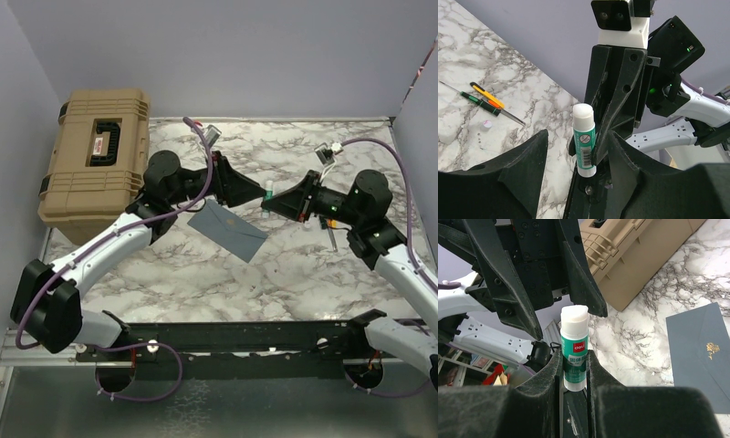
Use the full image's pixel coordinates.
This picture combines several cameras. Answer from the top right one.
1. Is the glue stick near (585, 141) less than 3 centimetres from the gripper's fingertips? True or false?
True
